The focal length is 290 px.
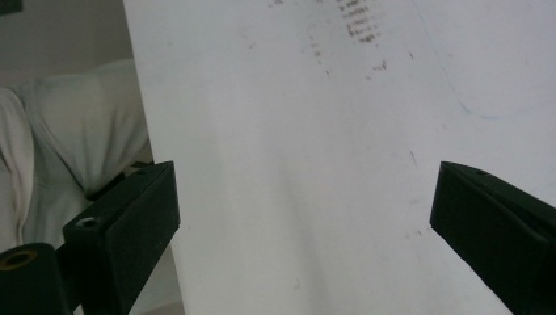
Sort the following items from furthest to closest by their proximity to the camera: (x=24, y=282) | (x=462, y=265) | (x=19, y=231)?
1. (x=19, y=231)
2. (x=462, y=265)
3. (x=24, y=282)

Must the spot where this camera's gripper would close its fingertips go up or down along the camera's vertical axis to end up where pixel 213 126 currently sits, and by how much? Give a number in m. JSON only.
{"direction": "up", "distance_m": 0.036}

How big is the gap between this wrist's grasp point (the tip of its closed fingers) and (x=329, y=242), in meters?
0.162

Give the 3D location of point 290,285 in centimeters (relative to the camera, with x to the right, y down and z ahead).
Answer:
(1.1, 11.2, 24.7)

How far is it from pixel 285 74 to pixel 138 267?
0.812ft

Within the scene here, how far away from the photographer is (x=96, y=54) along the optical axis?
3.281 feet

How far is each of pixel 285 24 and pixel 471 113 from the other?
20.6cm

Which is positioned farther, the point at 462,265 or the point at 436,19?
the point at 436,19

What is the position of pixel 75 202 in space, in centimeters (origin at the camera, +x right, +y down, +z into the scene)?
(-29.2, 6.6, 40.9)

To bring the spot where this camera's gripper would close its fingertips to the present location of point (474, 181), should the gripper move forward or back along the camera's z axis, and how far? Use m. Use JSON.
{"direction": "back", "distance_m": 0.035}

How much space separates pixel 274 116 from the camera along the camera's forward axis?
0.916 ft

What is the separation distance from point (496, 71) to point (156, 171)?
0.334 m

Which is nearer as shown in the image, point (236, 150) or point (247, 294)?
point (247, 294)

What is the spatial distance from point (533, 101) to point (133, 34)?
1.349 feet

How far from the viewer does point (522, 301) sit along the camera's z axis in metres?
0.064

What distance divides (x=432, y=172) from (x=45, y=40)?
1.313 metres

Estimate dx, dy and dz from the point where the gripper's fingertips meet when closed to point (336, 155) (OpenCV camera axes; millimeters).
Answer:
(47, -8, 157)

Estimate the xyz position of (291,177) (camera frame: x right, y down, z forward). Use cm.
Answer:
(1.3, 1.9, 26.7)

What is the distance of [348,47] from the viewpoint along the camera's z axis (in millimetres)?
291

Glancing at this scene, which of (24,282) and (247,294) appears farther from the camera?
(247,294)

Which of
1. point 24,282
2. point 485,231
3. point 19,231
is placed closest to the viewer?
point 24,282

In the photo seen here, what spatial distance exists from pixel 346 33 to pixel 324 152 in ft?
0.425

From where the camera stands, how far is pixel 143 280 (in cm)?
7.3

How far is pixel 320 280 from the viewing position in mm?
247

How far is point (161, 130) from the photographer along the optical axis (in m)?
0.281

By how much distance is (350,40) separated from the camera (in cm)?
29.3

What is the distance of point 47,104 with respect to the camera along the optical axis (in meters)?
0.409
